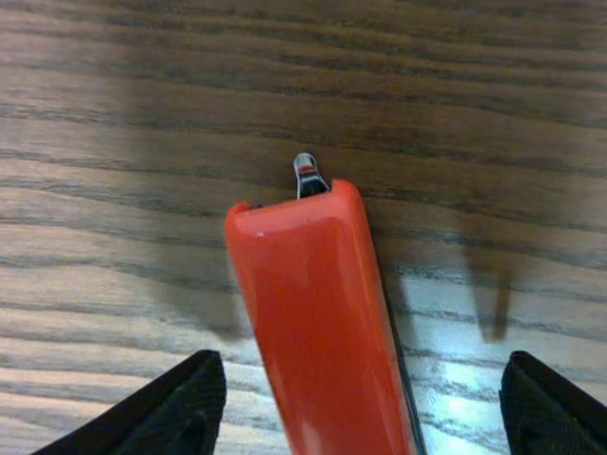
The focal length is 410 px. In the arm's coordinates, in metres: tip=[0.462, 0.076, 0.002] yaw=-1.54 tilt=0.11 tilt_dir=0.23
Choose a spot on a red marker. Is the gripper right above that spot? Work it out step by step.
Red marker: pixel (319, 315)
Where the gripper would land: (355, 373)
Offset right in the image: about -0.006 m
Offset up in the image: about 0.025 m
Image right, in the arm's axes = (cos(yaw), sin(yaw)) = (cos(-1.54), sin(-1.54)) = (0.031, -1.000)
Image up, in the arm's axes = (-sin(yaw), cos(yaw)) = (1.000, 0.031)
Move = offset right * image right + offset up * image up = -0.006 * (0.031, -1.000) + 0.025 * (1.000, 0.031) = (0.025, 0.007) m
Goal = tip + move = (0.462, 0.076) + (0.025, 0.007) = (0.487, 0.083) m
Length of the move = sqrt(0.025^2 + 0.007^2) = 0.026 m
Lined up (within 0.02 m)? 0.026 >= 0.02, so no
